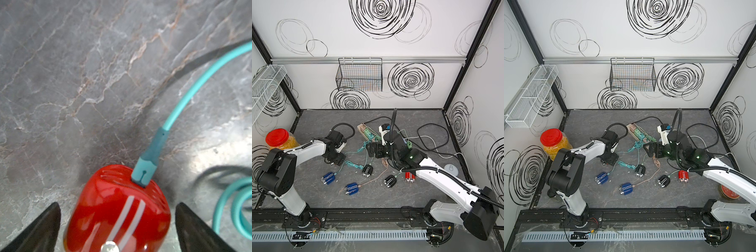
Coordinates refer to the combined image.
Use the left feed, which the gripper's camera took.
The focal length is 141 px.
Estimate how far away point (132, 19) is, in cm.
7.6
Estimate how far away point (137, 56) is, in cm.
8.0
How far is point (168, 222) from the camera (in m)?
0.08
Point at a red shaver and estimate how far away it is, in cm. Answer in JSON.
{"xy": [110, 196], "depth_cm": 7.4}
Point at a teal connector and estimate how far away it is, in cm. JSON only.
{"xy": [147, 168], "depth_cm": 7.7}
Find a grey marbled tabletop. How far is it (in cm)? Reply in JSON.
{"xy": [27, 87], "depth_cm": 9.5}
